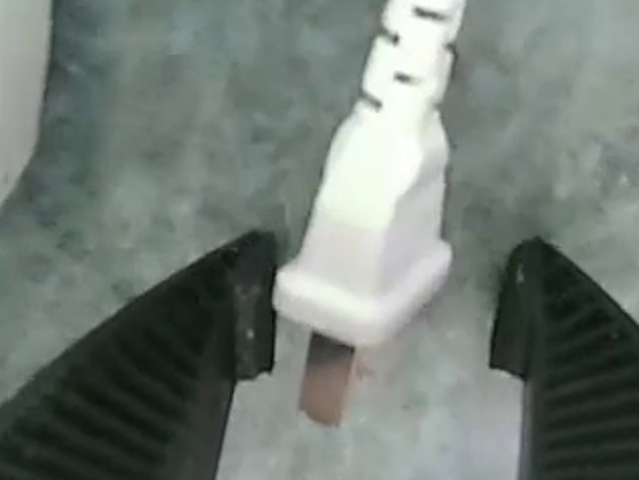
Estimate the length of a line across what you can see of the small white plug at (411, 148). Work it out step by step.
Actual span ≈ 4.2 cm
Endpoints: (337, 339), (461, 22)
Apparent span = √((461 − 337)² + (339 − 22)²) = 340 px
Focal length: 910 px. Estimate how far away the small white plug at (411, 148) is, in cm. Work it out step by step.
Distance from the camera = focal length × actual span / apparent span = 910 × 4.2 / 340 = 11.2 cm
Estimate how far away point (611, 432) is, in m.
0.092
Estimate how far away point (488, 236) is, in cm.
11.9
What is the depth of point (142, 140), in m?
0.115
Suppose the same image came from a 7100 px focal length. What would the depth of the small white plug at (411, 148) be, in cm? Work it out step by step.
Distance from the camera = focal length × actual span / apparent span = 7100 × 4.2 / 340 = 87.7 cm
